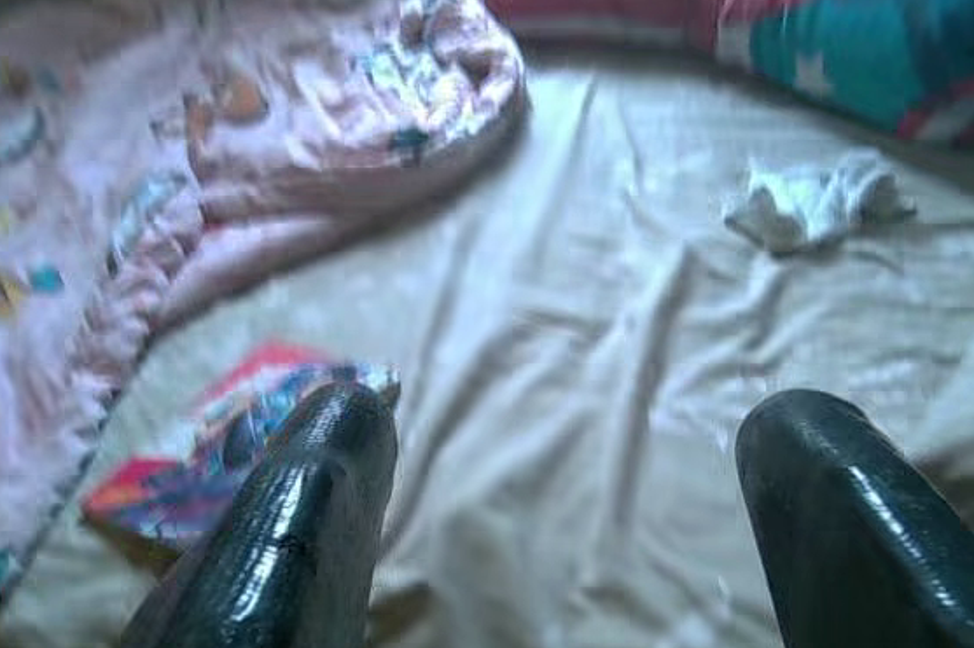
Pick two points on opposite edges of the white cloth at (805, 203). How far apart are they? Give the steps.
Actual size ≈ 17.8 cm
Endpoints: (724, 215), (899, 190)
Size in the image = sqrt((899 - 724)^2 + (215 - 190)^2) = 177 px
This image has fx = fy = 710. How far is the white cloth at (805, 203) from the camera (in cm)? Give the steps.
Depth = focal length * actual size / size in the image = 710 * 17.8 / 177 = 71.4 cm
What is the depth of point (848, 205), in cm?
70.1
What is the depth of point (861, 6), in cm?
75.7
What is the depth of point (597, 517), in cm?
47.2
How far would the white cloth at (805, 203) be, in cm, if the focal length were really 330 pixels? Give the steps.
Depth = focal length * actual size / size in the image = 330 * 17.8 / 177 = 33.2 cm
